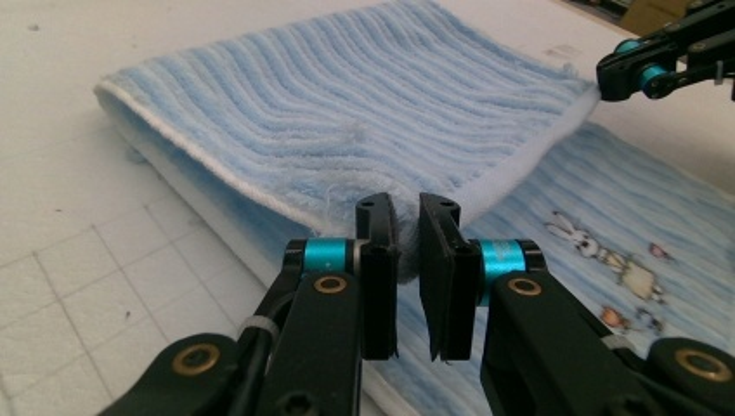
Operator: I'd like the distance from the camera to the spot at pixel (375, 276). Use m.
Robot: Roughly 0.079 m from the viewpoint.
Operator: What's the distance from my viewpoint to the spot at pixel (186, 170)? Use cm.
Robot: I'd say 17.1 cm.
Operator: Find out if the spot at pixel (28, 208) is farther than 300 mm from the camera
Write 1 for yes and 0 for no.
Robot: 0
